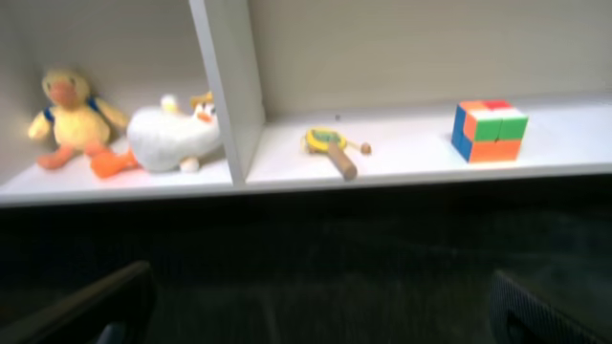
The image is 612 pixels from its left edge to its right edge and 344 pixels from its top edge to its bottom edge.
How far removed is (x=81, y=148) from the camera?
0.421 meters

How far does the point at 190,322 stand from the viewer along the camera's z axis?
0.305 m

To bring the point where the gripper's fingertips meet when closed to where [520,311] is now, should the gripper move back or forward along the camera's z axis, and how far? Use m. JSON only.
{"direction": "back", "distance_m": 0.019}

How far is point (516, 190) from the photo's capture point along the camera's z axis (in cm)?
42.3

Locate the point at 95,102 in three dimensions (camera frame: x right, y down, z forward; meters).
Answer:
(-0.291, -0.101, 0.433)

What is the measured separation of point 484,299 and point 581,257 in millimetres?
127

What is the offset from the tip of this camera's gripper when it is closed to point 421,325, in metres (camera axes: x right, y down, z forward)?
(0.105, 0.102, 0.184)

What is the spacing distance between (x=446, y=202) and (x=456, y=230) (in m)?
0.054

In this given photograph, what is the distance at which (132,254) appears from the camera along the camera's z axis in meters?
0.392

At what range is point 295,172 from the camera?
1.153 feet

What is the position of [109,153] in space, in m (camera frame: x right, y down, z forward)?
(-0.253, -0.028, 0.403)

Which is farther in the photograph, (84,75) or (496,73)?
(496,73)

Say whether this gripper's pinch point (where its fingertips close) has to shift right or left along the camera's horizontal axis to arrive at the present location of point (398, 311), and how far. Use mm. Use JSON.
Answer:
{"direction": "right", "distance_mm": 88}

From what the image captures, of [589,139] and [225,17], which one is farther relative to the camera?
[589,139]

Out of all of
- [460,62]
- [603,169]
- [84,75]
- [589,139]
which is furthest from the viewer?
[460,62]

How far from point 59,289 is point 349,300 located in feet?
1.081

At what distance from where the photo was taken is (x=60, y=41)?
1.337 ft

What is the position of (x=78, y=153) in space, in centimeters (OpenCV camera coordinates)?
(-30.9, -3.0, 42.6)

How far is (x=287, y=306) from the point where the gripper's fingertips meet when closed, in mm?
234

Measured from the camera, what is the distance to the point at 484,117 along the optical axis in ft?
1.032

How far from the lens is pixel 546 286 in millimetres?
304

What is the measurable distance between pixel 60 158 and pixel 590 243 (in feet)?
2.123

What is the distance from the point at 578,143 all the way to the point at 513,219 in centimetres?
10.8

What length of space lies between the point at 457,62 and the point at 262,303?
43.1 cm

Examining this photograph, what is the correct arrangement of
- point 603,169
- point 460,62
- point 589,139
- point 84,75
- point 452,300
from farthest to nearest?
point 460,62
point 84,75
point 589,139
point 603,169
point 452,300

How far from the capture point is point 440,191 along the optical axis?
1.430 feet

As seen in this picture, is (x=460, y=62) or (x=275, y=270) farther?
(x=460, y=62)
